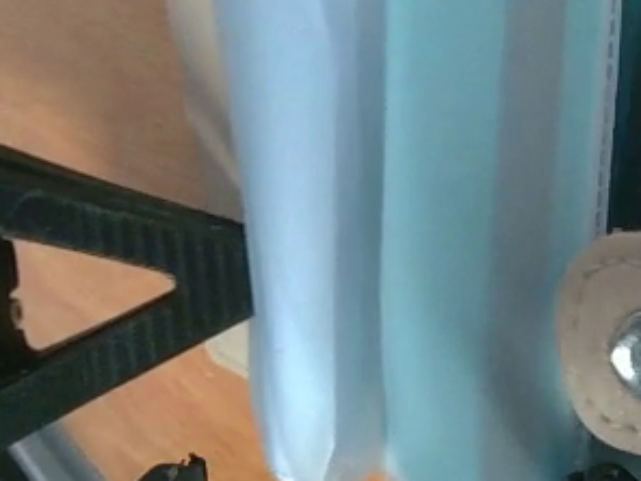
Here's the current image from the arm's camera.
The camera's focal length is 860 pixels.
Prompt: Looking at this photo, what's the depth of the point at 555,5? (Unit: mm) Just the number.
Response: 84

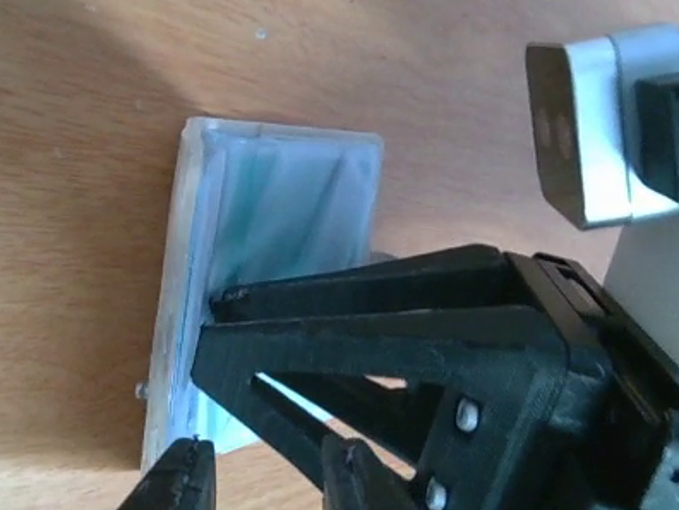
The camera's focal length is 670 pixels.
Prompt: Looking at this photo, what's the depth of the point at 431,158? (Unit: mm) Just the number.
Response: 267

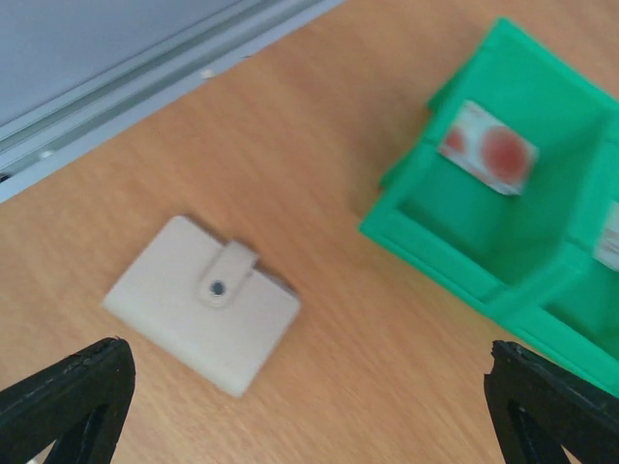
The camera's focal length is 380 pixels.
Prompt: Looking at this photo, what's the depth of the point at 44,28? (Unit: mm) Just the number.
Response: 242

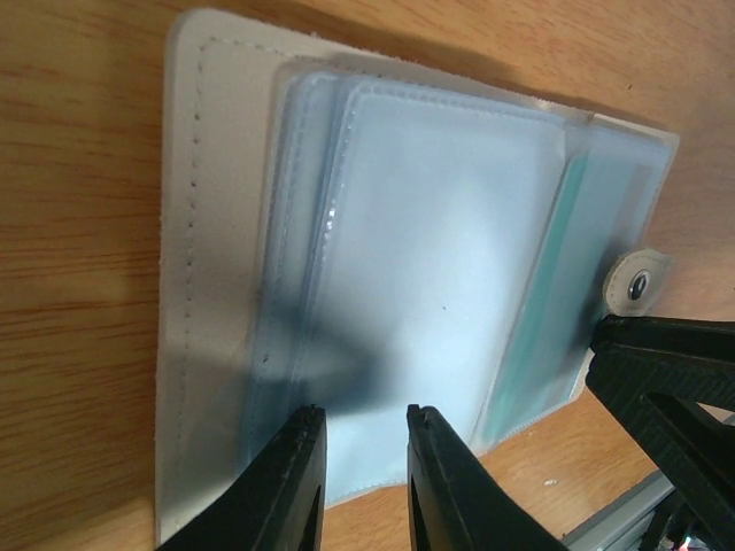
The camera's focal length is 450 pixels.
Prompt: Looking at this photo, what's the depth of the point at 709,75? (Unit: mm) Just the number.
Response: 152

